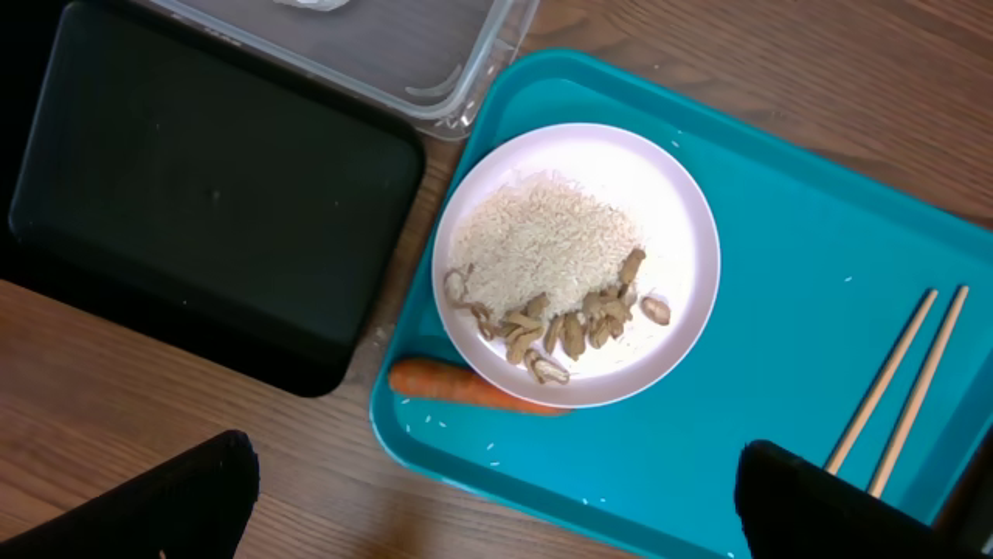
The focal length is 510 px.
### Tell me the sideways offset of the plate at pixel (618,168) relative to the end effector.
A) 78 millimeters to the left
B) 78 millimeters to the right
B

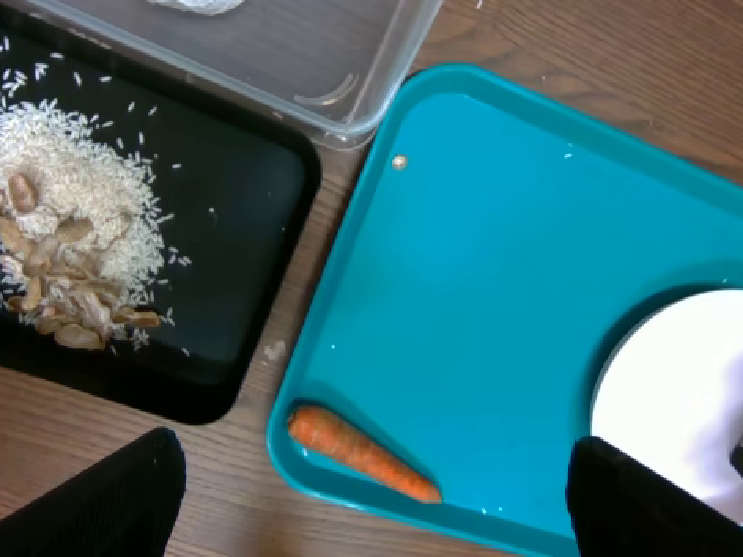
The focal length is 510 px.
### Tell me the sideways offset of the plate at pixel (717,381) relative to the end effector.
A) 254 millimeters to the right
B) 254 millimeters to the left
A

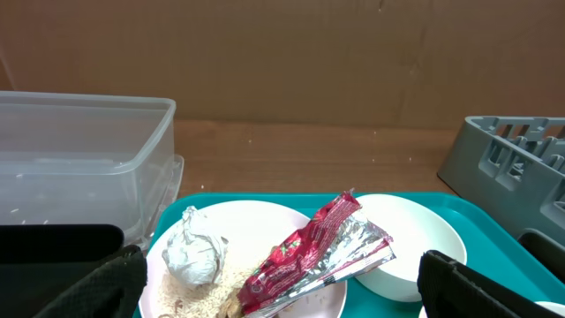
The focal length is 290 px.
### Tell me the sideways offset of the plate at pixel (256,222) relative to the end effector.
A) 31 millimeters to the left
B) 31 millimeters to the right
A

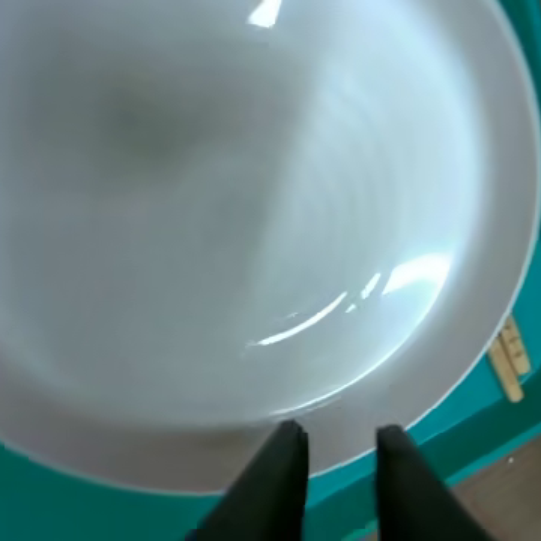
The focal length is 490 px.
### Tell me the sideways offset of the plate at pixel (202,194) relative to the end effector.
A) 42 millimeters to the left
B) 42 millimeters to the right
A

